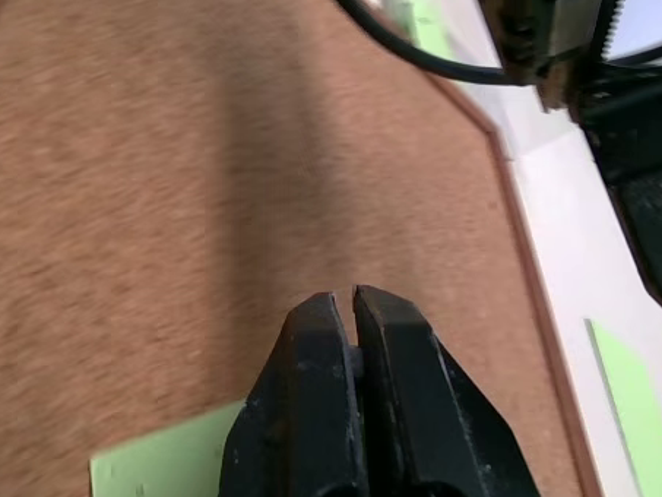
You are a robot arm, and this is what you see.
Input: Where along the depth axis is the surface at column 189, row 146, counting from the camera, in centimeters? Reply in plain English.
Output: I'd say 14.8 centimeters.
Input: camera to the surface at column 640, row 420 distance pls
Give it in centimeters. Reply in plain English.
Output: Looks like 38.9 centimeters.
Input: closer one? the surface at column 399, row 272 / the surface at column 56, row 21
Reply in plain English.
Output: the surface at column 56, row 21
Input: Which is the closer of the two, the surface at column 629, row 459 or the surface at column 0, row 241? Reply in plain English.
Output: The surface at column 0, row 241 is nearer.
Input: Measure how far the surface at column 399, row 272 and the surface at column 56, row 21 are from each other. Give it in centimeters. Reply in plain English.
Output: It's about 13.2 centimeters.
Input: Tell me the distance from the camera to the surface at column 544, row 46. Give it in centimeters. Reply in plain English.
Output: About 11.3 centimeters from the camera.
